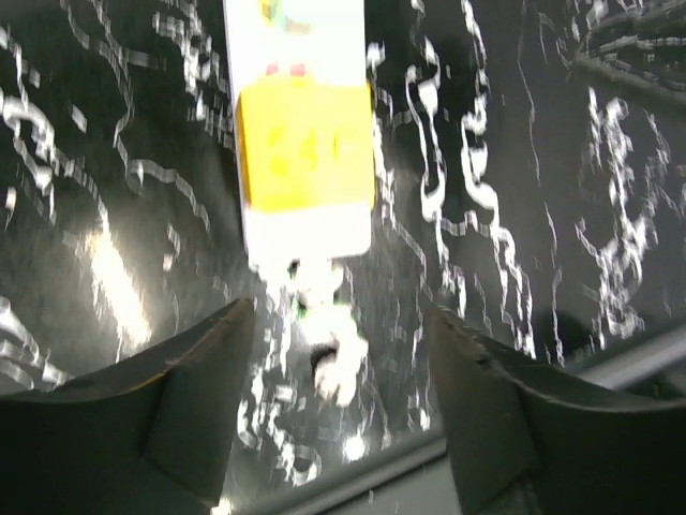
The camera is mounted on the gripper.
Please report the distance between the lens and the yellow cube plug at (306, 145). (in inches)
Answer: 7.5 in.
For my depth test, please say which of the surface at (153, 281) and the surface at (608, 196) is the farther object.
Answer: The surface at (608, 196).
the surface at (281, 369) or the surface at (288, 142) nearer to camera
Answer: The surface at (288, 142).
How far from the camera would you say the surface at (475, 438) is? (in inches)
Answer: 3.8 in.
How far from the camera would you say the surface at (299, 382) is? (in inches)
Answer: 12.2 in.
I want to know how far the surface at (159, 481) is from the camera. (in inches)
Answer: 3.0 in.
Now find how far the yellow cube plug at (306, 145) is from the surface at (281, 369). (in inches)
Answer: 7.0 in.
